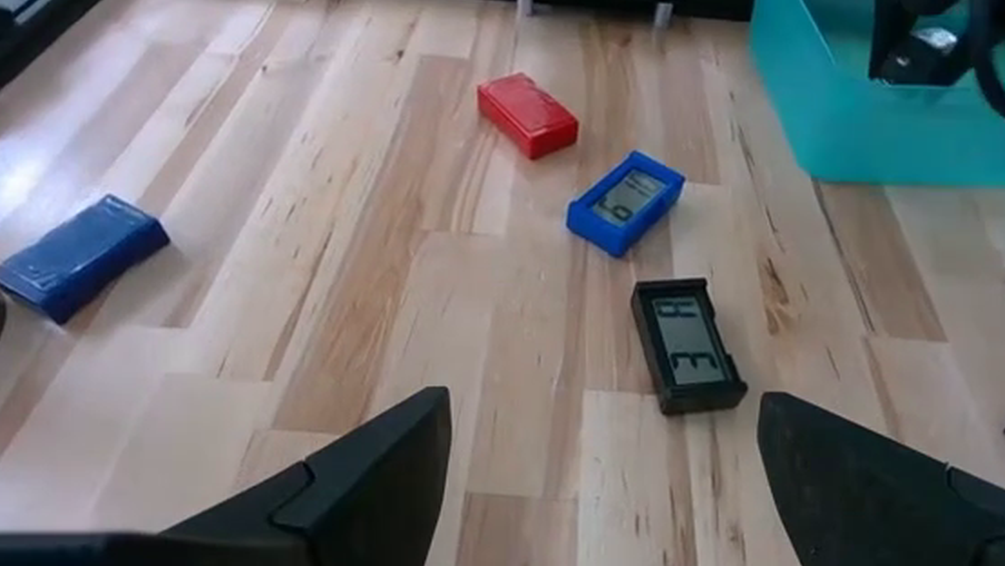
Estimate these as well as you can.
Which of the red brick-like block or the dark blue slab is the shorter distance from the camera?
The dark blue slab.
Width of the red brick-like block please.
37 millimetres.
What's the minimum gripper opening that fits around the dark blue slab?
36 millimetres.
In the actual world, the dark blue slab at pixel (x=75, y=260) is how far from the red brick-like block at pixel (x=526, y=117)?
235 millimetres.
